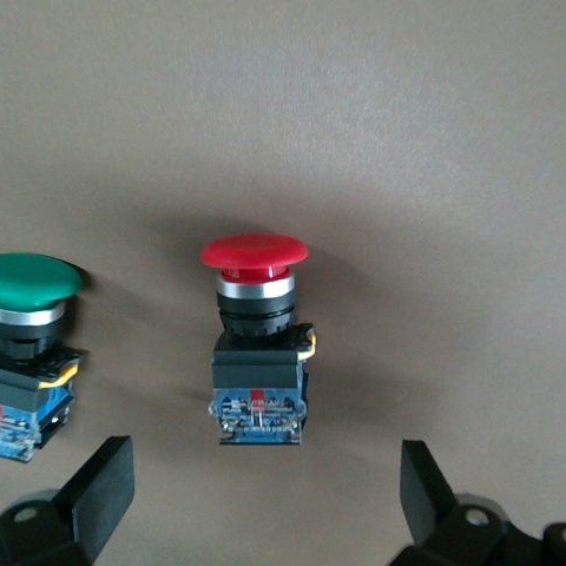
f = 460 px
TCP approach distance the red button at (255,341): 0.5 inches
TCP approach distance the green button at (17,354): 0.4 inches
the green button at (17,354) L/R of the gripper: Left
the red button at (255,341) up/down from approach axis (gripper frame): Up: 1.5 inches
